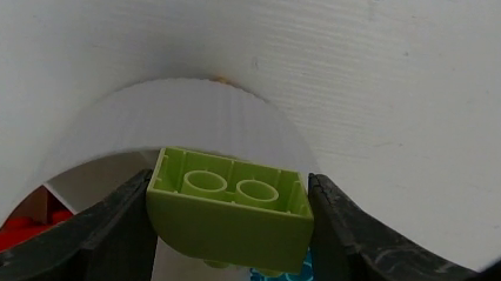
Prompt: Q: how far are the fingertips from the lime-green brick? [mm]
Response: approximately 25 mm

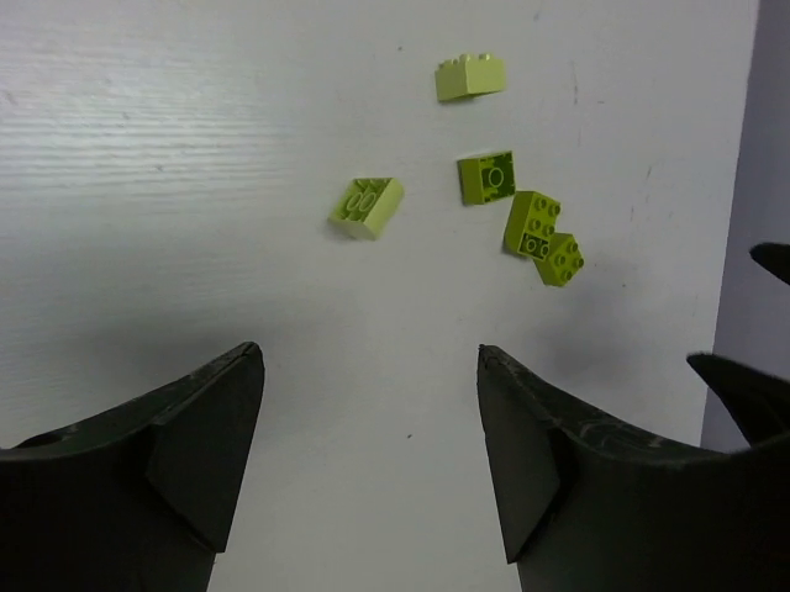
Prompt: Q: how far are the fingertips from the lime brick seen at <368, 204>? [mm]
Response: approximately 153 mm

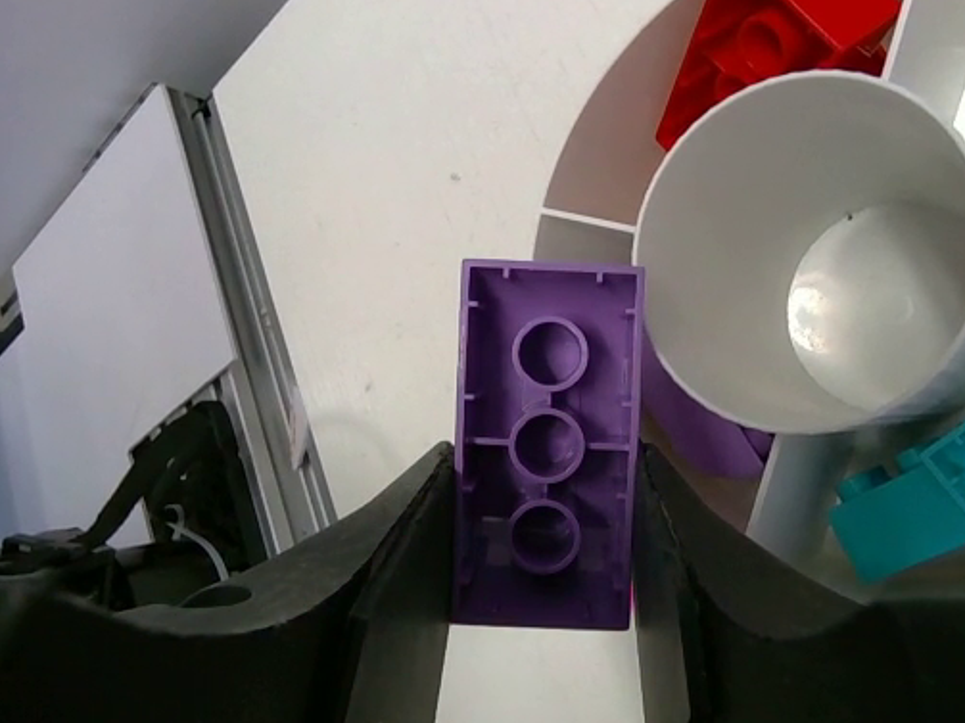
Prompt: Q: how far are the fingertips from the purple brick seen at <551, 332>? [mm]
Response: approximately 27 mm

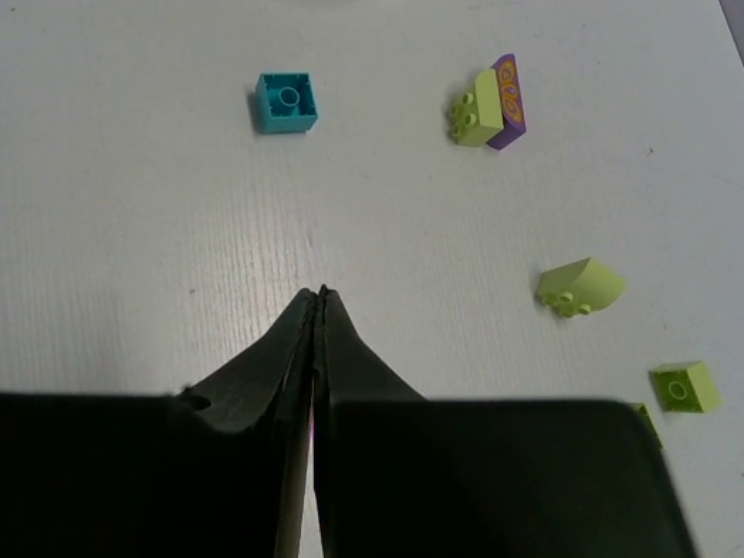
Prompt: Q: how far are the fingertips from the purple lego? [mm]
Response: approximately 316 mm

